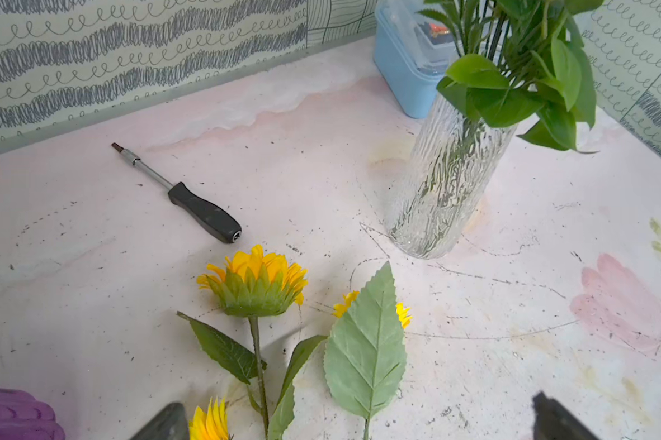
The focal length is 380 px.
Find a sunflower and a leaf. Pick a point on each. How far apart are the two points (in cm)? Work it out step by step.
Sunflower: pixel (259, 285), depth ≈ 31.1 cm
Leaf: pixel (363, 353), depth ≈ 30.9 cm
Offset across the image ≈ 10.0 cm
Depth offset = 31.1 − 30.9 = 0.2 cm
Distance = √(offset across the image² + depth offset²) = √(10.0² + 0.2²) = 10.0 cm
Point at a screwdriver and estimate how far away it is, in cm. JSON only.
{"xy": [218, 223], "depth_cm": 37.5}
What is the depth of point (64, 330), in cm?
32.4
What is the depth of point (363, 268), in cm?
39.3
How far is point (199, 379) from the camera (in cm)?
31.9
